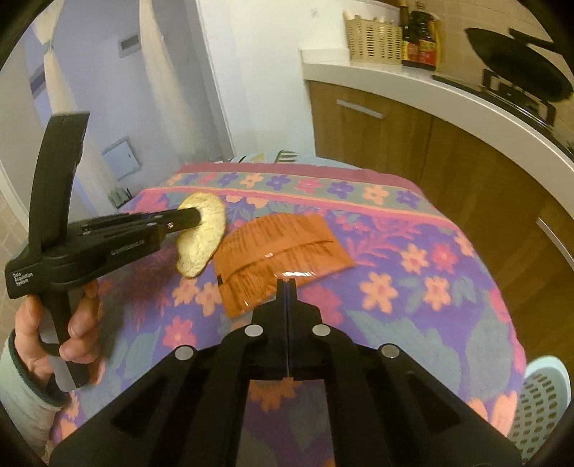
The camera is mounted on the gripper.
Can you tell how far the spot at pixel <222, 337> is from the camera? (Unit: cm)
14.6

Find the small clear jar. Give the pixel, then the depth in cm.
Not in frame.

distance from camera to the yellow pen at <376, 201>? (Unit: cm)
Not in this picture.

